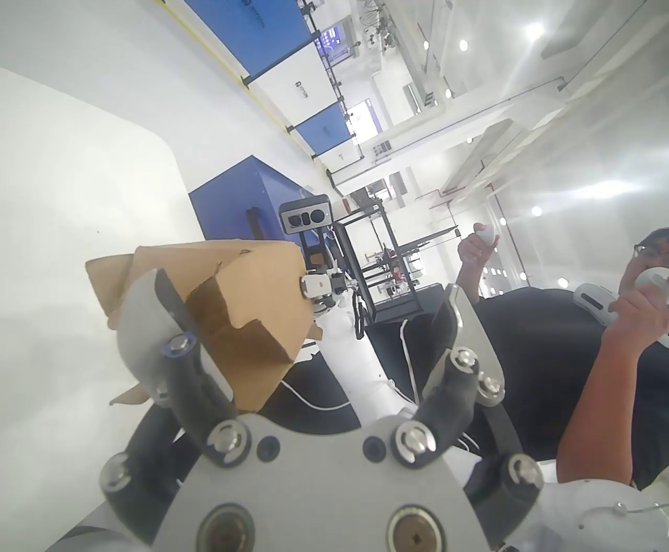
Q: Estimate depth: the spot at (454, 319). Measure in meters. Round it.
A: 0.1
Q: Depth of the spot at (211, 103) from the viewer? Measure in meters. Round it.
A: 2.3
Q: I want to know how far the spot at (129, 44) is from the camera. Measure in meters. Round it.
A: 1.5
Q: Give me the depth of the spot at (75, 378). Measure in meters. Round it.
A: 0.3
Q: When you look at this picture and think about how far things are from the camera, which would you say is nearer, the spot at (250, 21) or the spot at (410, 6)?
A: spot at (250, 21)
Q: what is distance of the spot at (596, 233) to the camera
Measure in meters. Round it.
A: 4.1
Q: Roughly how far is the spot at (250, 21) from the spot at (596, 233) in the actual scene? Measure in meters. Round it.
A: 6.2
